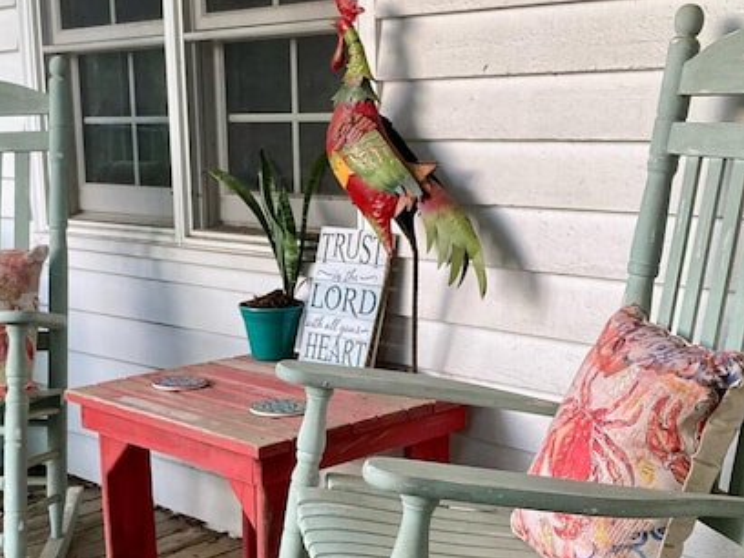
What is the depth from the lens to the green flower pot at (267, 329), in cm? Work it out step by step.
Opposite edges: (239, 307), (302, 307)
Actual span parallel to the image plane ≈ 14.7 cm
Span in pixels = 302 - 239 = 63 px
Focal length ≈ 1220 px
Distance from the camera = focal length × actual span / span in pixels = 1220 × 14.7 / 63 = 284.7 cm
